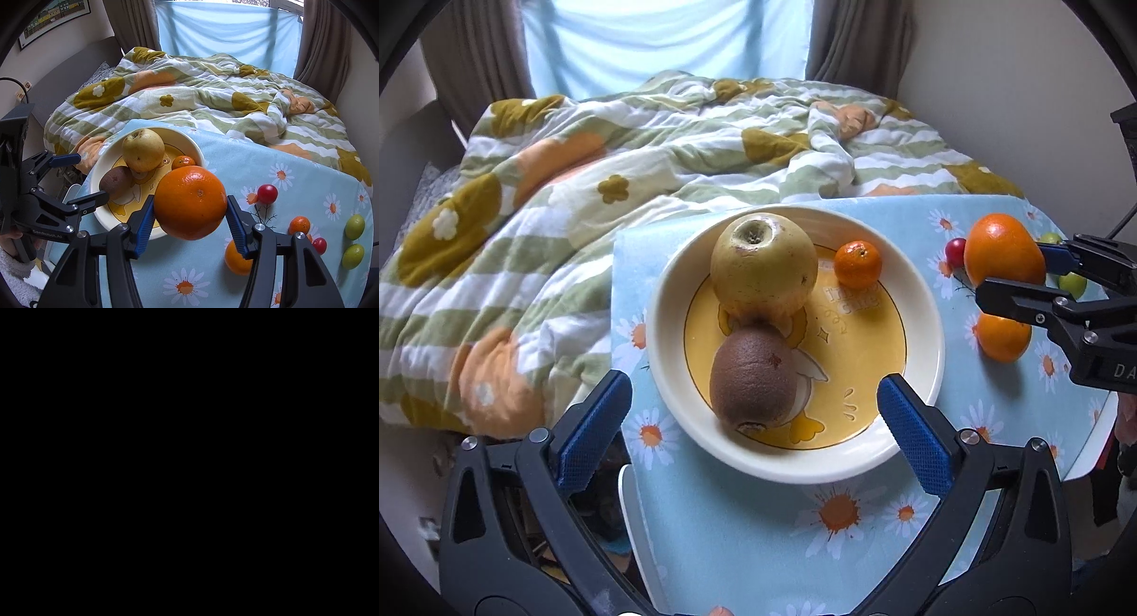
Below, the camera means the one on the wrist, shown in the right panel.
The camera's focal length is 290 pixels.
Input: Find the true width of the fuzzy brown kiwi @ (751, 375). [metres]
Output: 0.049 metres
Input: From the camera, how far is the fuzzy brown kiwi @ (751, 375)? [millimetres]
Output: 147 millimetres
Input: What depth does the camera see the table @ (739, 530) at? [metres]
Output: 0.132 metres
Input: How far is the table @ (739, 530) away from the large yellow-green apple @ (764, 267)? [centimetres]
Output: 16.2 centimetres
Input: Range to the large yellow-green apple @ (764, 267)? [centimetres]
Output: 16.2 centimetres
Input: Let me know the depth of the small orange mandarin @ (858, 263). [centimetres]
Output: 20.2 centimetres
